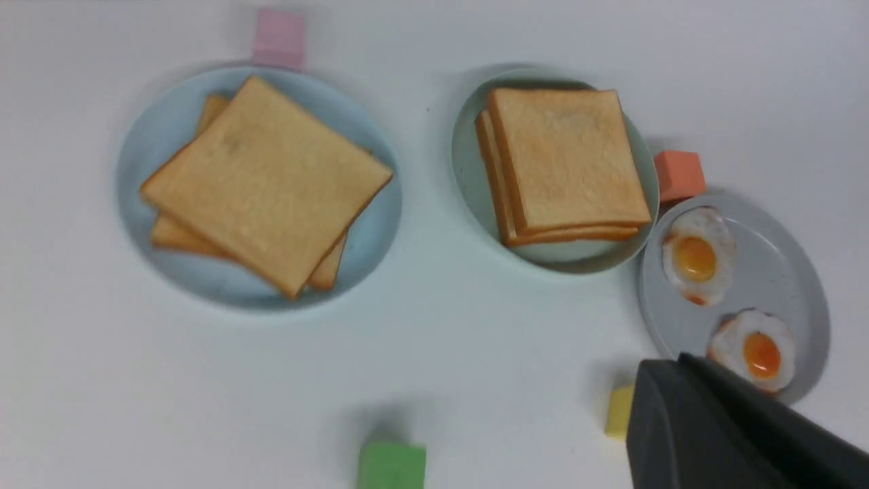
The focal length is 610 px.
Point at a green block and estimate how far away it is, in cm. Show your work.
Location: (390, 460)
Edge pixels: (359, 465), (424, 465)
Apparent span = 424 − 359 = 65 px
Physical span ≈ 3.9 cm
Depth = focal length × physical span / apparent span = 610 × 3.9 / 65 = 36.6 cm
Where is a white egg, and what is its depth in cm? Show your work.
Location: (698, 245)
Edge pixels: (697, 208), (701, 305)
Apparent span = √((701 − 697)² + (305 − 208)²) = 97 px
Physical span ≈ 8.8 cm
Depth = focal length × physical span / apparent span = 610 × 8.8 / 97 = 55.3 cm
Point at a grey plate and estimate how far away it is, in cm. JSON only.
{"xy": [777, 282], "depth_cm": 56.0}
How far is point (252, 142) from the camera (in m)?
0.405
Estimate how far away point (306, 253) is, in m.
0.393
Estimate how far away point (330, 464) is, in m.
0.392
